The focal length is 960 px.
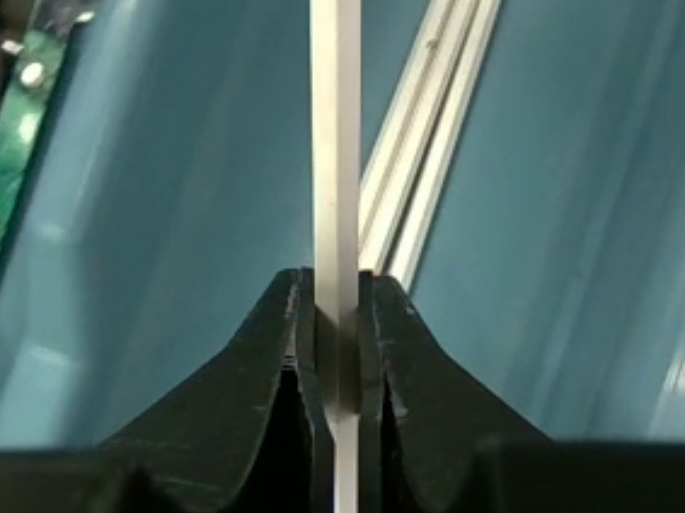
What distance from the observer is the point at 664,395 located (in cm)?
17.7

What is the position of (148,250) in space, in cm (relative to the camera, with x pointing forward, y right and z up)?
(23.5, -4.7, 0.2)

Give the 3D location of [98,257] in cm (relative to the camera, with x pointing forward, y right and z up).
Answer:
(21.7, -5.5, 0.0)

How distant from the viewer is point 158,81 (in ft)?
0.690

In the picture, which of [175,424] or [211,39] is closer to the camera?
[175,424]

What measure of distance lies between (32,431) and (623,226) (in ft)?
0.479

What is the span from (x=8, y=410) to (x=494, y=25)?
16.1 cm

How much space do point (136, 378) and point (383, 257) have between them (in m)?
0.074

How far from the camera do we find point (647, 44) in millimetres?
221

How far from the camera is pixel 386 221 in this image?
264 millimetres

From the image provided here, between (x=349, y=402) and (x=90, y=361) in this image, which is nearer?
(x=349, y=402)

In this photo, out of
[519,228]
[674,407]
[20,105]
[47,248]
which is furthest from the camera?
[20,105]

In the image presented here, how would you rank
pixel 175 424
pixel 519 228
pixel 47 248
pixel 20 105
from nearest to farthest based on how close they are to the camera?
pixel 175 424 < pixel 47 248 < pixel 519 228 < pixel 20 105

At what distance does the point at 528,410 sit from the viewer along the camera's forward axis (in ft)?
0.742

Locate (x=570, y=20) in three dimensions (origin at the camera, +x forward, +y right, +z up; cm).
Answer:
(24.9, 6.1, 6.3)

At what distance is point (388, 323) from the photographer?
118mm

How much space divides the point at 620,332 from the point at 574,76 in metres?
0.086

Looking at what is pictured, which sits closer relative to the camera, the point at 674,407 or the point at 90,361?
the point at 674,407

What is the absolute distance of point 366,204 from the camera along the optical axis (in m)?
0.263

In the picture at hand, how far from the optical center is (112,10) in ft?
0.666

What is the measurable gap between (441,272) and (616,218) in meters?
0.065

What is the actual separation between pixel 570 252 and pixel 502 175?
0.121 ft

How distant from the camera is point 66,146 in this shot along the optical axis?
20.6 centimetres
